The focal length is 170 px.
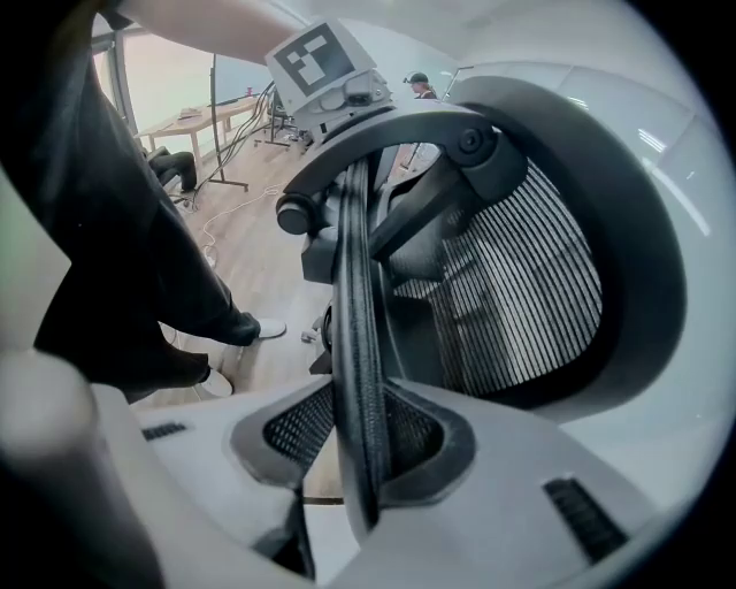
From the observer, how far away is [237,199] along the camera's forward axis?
1371mm

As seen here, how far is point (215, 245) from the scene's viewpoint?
3.645 feet

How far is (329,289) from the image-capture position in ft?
4.183

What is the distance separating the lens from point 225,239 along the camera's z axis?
3.808ft

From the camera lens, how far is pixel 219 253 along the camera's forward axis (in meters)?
1.098
